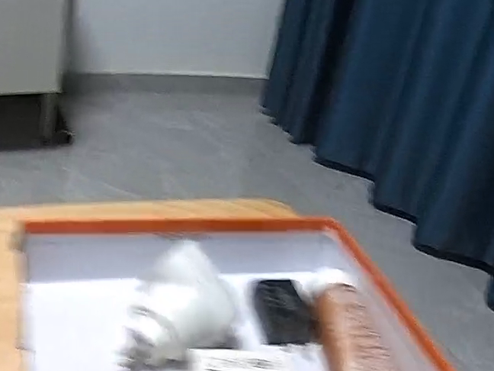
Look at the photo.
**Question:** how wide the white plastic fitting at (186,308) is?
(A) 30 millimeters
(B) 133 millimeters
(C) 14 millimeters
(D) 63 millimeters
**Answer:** (D)

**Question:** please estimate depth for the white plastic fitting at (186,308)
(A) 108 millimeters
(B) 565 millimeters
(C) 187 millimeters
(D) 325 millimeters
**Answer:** (D)

